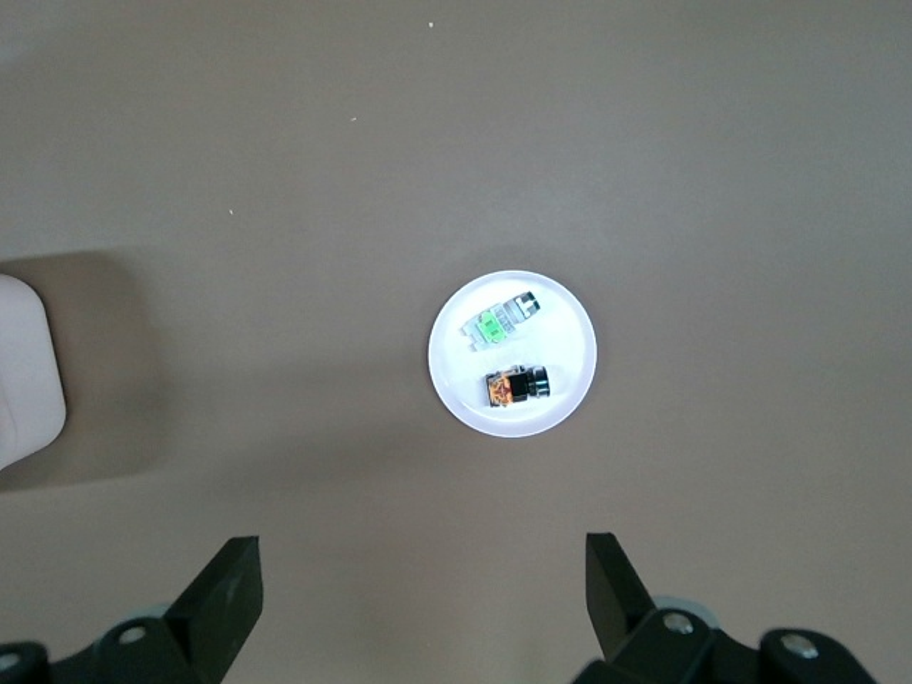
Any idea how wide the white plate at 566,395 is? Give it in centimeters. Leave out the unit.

18.5

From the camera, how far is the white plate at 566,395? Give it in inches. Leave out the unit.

24.4

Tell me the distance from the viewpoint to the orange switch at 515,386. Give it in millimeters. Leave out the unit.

598

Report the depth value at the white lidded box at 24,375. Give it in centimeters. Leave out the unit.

55.2

